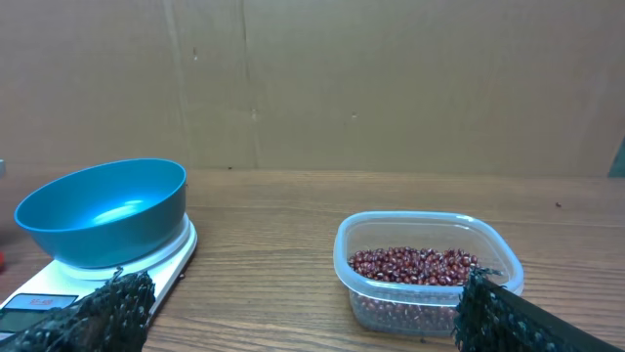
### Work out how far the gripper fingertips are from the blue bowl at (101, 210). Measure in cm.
41.7 centimeters

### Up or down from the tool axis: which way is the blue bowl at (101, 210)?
Down

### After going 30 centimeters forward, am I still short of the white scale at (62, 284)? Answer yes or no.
No

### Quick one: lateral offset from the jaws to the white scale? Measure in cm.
26.4 centimeters to the left

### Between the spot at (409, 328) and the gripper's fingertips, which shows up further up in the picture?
The gripper's fingertips

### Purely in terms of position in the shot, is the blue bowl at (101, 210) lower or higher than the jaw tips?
Higher

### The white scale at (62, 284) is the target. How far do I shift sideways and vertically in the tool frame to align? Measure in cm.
26.4 centimeters to the left, then 17.2 centimeters down

